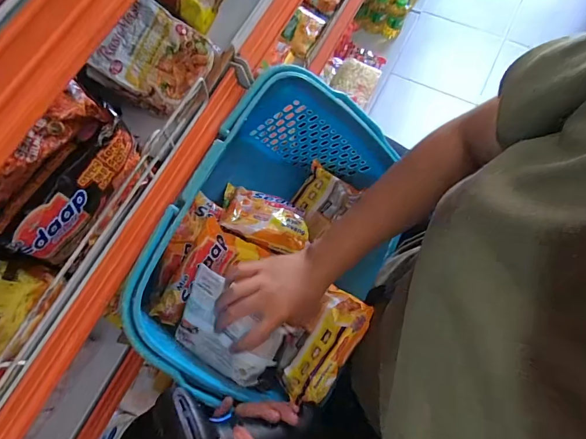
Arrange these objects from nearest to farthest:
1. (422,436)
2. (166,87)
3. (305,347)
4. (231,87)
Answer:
(422,436), (166,87), (231,87), (305,347)

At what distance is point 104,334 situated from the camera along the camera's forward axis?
510mm

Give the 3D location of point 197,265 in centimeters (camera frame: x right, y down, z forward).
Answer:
(-12.4, 6.0, 46.3)

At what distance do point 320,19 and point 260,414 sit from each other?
0.704 m

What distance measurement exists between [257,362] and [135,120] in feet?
1.014

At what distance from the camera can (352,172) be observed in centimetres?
59.4

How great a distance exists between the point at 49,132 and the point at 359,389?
412mm

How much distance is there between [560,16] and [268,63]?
4.096 ft

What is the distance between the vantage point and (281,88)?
47.2 centimetres

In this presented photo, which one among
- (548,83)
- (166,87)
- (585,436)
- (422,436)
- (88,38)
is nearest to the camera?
(585,436)

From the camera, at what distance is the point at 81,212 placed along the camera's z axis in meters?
0.270

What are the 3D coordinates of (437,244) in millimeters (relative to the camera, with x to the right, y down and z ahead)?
(108, 19, 286)

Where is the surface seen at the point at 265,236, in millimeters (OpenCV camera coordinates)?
(-41, 25, 540)

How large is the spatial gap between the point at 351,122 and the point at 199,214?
248 mm

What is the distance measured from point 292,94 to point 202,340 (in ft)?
1.115

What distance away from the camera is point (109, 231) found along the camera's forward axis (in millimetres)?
321

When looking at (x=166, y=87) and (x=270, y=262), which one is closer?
(x=166, y=87)

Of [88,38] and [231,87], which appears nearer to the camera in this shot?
[88,38]

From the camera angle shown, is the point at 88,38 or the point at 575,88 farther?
the point at 575,88

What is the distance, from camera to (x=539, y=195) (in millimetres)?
218

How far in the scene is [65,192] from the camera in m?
0.255

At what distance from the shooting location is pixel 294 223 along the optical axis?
0.564 meters

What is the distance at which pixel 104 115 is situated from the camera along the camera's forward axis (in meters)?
0.262
